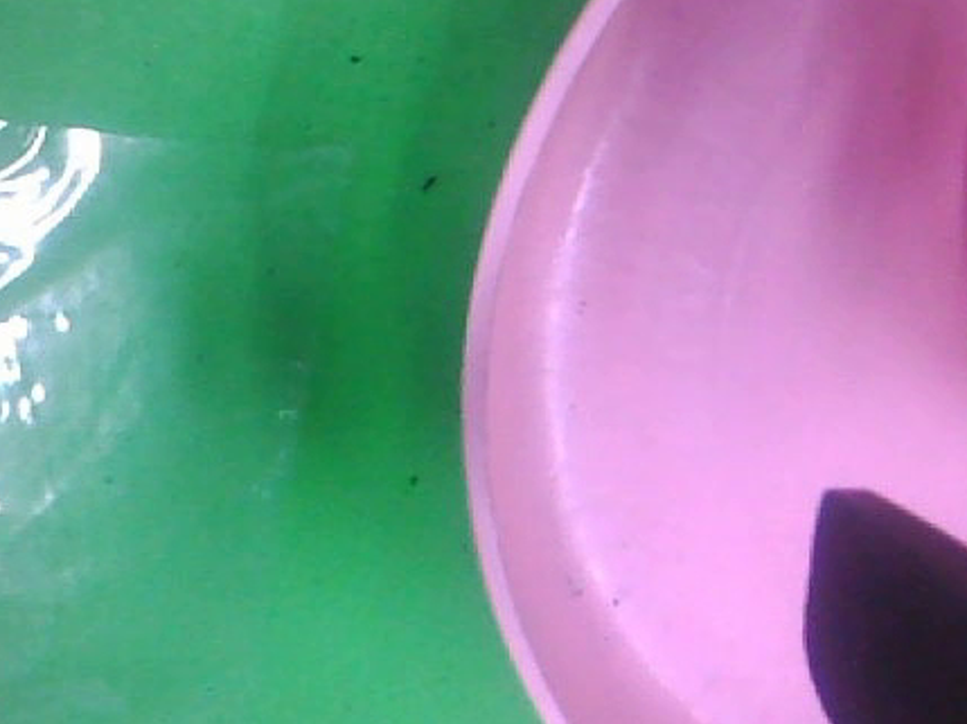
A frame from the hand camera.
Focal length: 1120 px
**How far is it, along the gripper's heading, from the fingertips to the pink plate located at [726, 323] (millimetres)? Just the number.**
69

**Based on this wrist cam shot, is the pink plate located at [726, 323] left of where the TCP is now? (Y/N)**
N.

